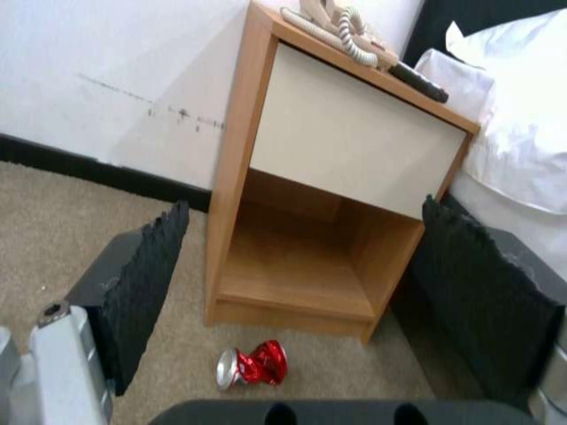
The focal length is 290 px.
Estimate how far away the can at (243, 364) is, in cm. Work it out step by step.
Physical size ≈ 13.0 cm
Endpoints: (215, 367), (287, 361)
Size in pixels = √((287 − 215)² + (367 − 361)²) = 72 px
Distance from the camera = focal length × physical size / size in pixels = 290 × 13.0 / 72 = 52.4 cm
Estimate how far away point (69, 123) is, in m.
0.683
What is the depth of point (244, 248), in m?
0.679
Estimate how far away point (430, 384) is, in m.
0.700
